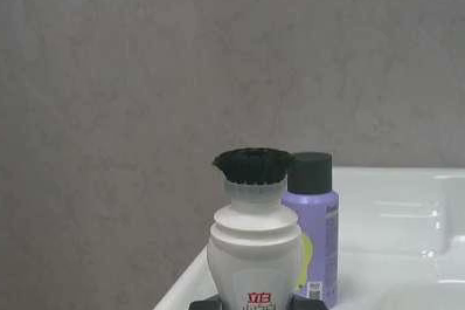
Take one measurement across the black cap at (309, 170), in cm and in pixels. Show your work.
Real size ≈ 3.1 cm
Opposite edges: (309, 152), (309, 193)
Size in pixels = 193 - 152 = 41 px
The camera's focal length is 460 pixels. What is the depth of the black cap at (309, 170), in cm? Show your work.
Depth = focal length × real size / size in pixels = 460 × 3.1 / 41 = 34.8 cm
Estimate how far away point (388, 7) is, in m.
0.462
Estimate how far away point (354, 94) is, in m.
0.496
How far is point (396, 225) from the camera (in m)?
0.472
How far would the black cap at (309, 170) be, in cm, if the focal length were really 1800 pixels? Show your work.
Depth = focal length × real size / size in pixels = 1800 × 3.1 / 41 = 136.1 cm
